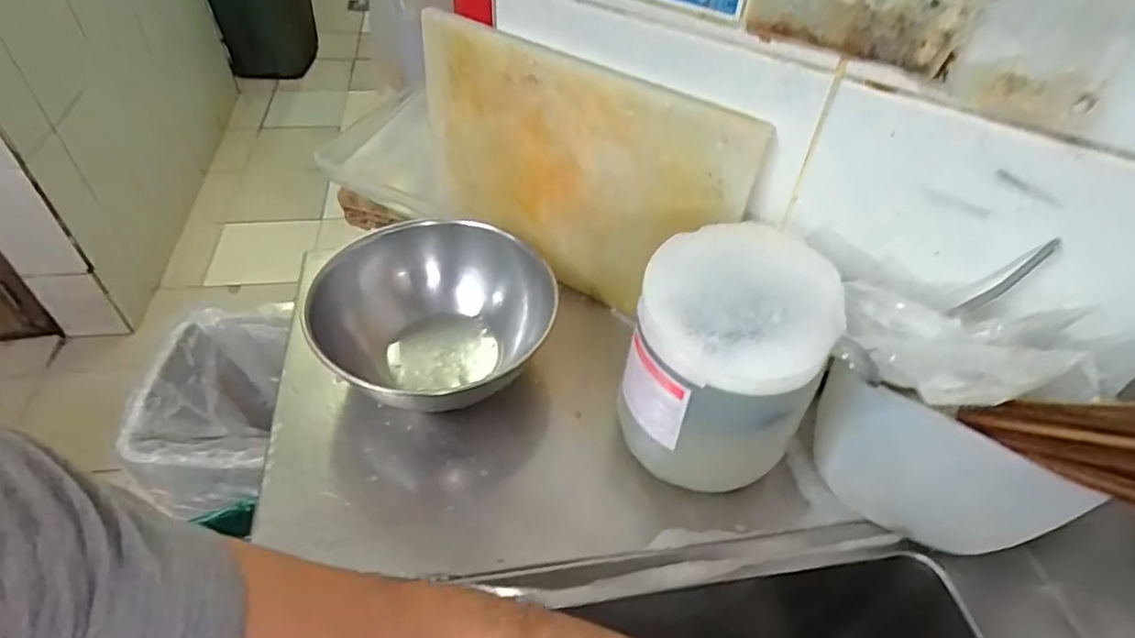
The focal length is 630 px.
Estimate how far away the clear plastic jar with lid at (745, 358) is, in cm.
50.8
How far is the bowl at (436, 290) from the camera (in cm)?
58.4
